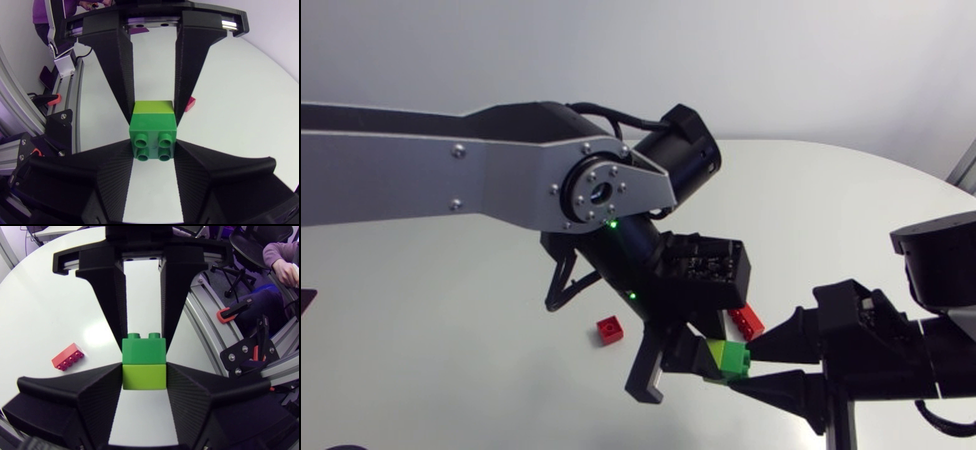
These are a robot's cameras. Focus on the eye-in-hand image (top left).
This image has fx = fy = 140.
> Compute the depth of the lime brick at <153, 109> in camera coordinates.
The lime brick at <153, 109> lies at roughly 4.3 in from the camera.
> Depth to the dark green brick at <153, 136>, please.
As far as I can tell, the dark green brick at <153, 136> is 3.7 in from the camera.
> Are the camera and the spot at <212, 54> separated by more than 10 in? Yes or no?
Yes.
